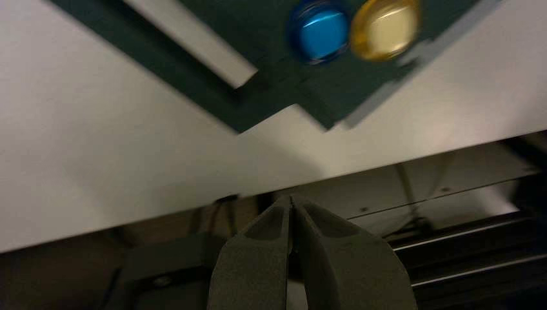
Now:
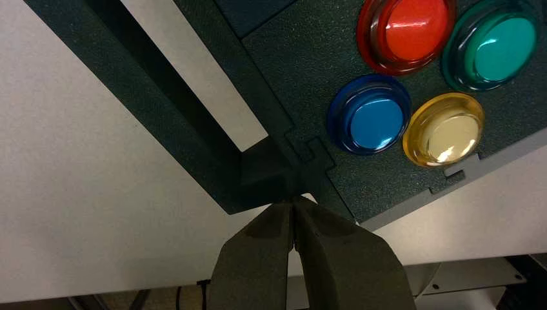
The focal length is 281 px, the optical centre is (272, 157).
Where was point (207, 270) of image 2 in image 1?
[226, 186]
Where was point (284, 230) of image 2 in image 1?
on the gripper
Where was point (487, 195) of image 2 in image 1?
[472, 79]
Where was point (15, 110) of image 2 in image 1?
[28, 64]
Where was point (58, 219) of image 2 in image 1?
[89, 158]
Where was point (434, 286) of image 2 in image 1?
[444, 189]
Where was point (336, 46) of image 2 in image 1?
out of view
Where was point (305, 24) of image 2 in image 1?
out of view
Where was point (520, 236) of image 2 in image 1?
[511, 117]
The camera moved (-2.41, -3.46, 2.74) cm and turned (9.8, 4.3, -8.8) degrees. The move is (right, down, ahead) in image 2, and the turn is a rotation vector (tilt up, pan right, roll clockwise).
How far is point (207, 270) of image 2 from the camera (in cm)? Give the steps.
Same point in image 1: (226, 186)
Lens distortion: small
Without the rotation = (226, 186) rotated by (-9.8, -4.3, 8.8) degrees = (194, 227)
Shift in y = 227 - 270 = -43 px
Pixels from centre = 227 - 157 = 70 px
Depth = (focal length * move down - pixels from centre * move ahead) / shift = (281 * (-3.46) - 70 * 2.74) / (-43) = (-972.26 - 191.8) / (-43) = -1164.06 / (-43) = 27.1 cm
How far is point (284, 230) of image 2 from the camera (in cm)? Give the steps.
Same point in image 1: it moves with the camera, so can't triangulate
Depth by eye: about 9.5 cm
